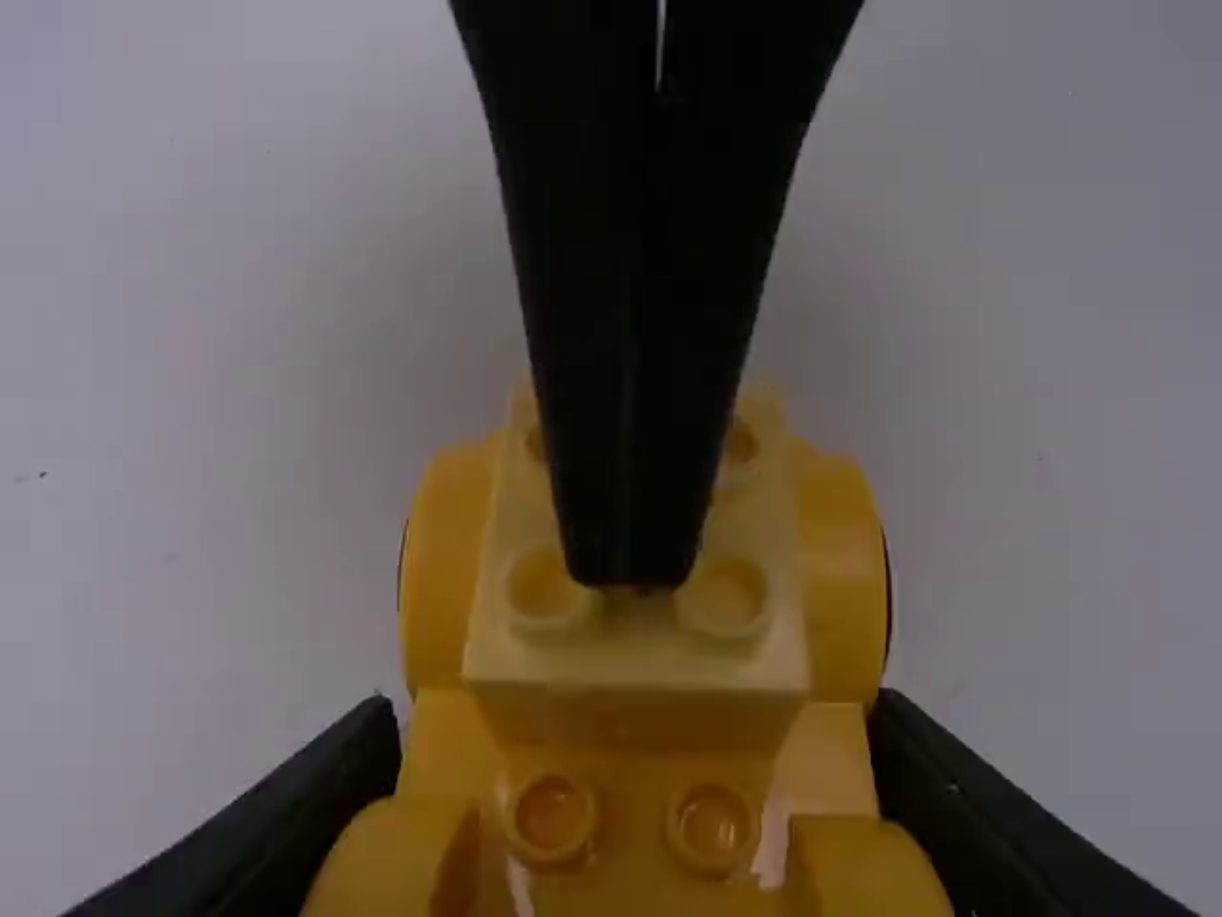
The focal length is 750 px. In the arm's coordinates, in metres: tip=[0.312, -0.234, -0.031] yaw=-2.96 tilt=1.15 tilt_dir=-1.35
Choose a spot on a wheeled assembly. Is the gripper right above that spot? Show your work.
Wheeled assembly: pixel (638, 660)
Going straight down, the gripper lands at: (631, 736)
Error right in the picture ≈ 0.003 m
Error up in the picture ≈ -0.005 m (measured in the arm's xy plane; from this camera angle, the point appears above the landing spot)
Picture right, in the arm's axes = (cos(yaw), sin(yaw)) = (cos(-2.96), sin(-2.96)) = (-0.984, -0.181)
Picture up, in the arm's axes = (-sin(yaw), cos(yaw)) = (0.181, -0.984)
Move = error right · picture right + error up · picture up = 0.003 · (-0.984, -0.181) + (-0.005) · (0.181, -0.984) = (-0.004, 0.004) m
Target = tip + move = (0.312, -0.234) + (-0.004, 0.004) = (0.308, -0.230) m
Length of the move = √((-0.004)² + 0.004²) = 0.006 m
Lined up (within 0.02 m)? 0.006 < 0.02, so yes
